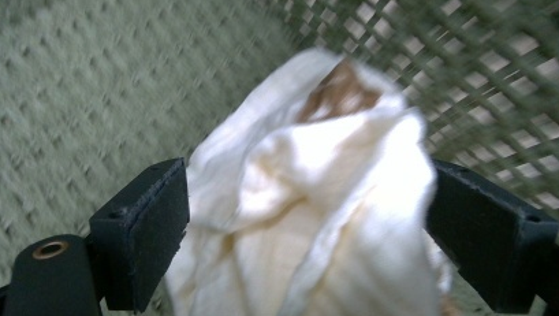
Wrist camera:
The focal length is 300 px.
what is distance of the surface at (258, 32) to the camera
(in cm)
17.7
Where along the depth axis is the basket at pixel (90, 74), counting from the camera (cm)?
16.6
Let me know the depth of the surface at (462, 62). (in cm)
10.2
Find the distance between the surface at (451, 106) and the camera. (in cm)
11.8
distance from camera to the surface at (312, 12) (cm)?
14.9
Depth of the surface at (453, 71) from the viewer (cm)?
10.8
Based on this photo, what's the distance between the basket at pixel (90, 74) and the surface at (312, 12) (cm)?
12.7
